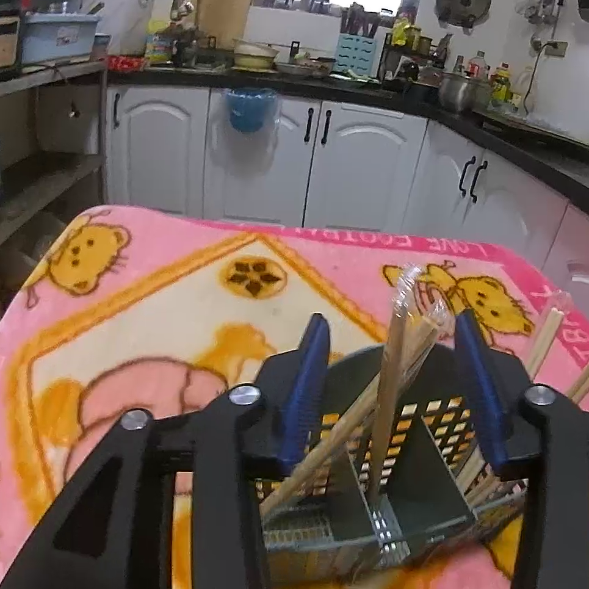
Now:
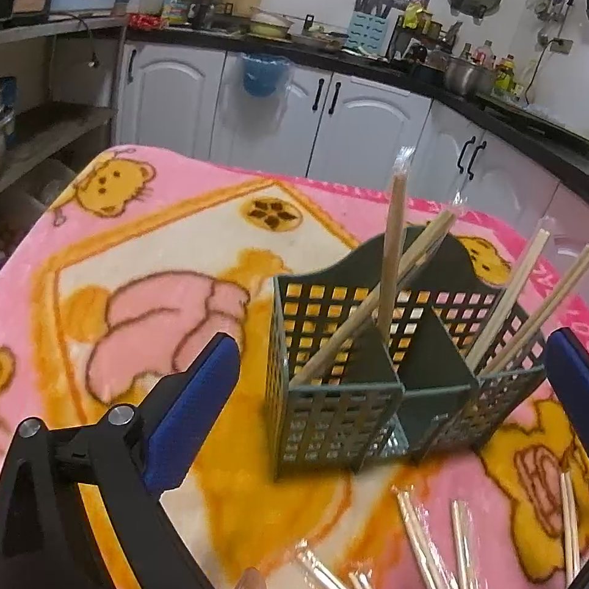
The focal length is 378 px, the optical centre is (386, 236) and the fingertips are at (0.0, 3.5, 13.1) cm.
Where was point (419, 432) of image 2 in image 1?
[417, 546]
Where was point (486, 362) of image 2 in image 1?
[479, 481]
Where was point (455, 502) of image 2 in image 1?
out of view
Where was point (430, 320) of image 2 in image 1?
[418, 432]
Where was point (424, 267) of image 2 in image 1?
[412, 379]
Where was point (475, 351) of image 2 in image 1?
[468, 470]
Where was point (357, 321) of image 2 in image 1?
[330, 448]
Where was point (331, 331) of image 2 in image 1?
[305, 452]
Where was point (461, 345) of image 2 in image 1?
[454, 456]
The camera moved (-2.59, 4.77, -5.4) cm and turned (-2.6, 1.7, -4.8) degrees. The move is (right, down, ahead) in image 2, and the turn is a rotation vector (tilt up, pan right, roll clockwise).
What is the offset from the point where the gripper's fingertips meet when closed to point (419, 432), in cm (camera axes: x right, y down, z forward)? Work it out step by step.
Same point in image 1: (417, 546)
Lens distortion: too large to triangulate
Depth ≈ 23.1 cm
Right of the camera ≈ 2.2 cm
Down from the camera ≈ 13.4 cm
From the fingertips = (right, down, depth) − fingertips = (2.2, 13.4, 23.1) − (0.0, 3.5, 13.1) = (2.2, 9.9, 10.0) cm
Between the fingers? no
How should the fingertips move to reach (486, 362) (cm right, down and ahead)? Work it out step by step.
Same point in image 1: (479, 481)
Lens distortion: too large to triangulate
Depth ≈ 27.6 cm
Right of the camera ≈ 7.9 cm
Down from the camera ≈ 9.9 cm
From the fingertips = (right, down, depth) − fingertips = (7.9, 9.9, 27.6) − (0.0, 3.5, 13.1) = (7.9, 6.4, 14.5) cm
Between the fingers? no
